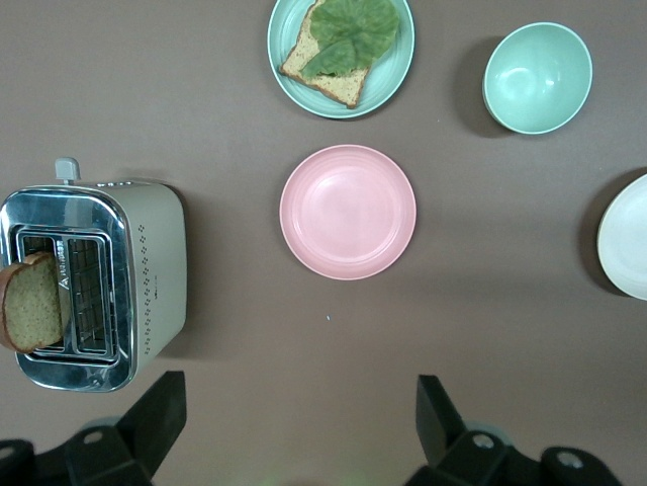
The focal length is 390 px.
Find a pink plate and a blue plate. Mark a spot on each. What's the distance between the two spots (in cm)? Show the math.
Pink plate: at (347, 199), depth ≈ 58.8 cm
Blue plate: at (389, 70), depth ≈ 53.9 cm
Gap across the image ≈ 18.3 cm
Depth gap = 58.8 - 53.9 = 4.9 cm
Straight-line distance = √(gap across the image² + depth gap²) = √(18.3² + 4.9²) = 18.9 cm
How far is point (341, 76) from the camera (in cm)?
53.1
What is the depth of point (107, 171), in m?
0.596
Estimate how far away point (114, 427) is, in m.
0.113
